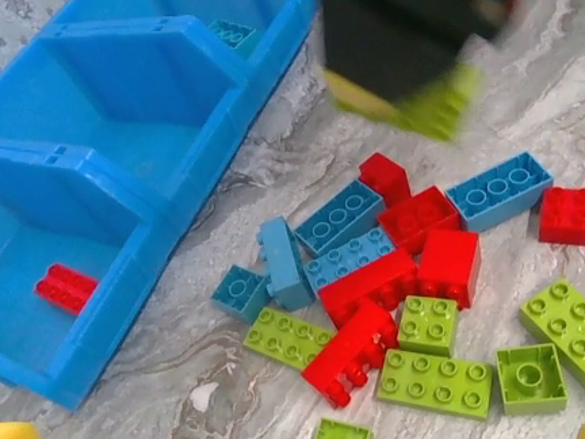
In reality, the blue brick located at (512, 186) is 3.8 cm wide.
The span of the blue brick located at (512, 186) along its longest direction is 6.3 cm.
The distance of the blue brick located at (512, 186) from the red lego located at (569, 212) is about 4.1 cm.
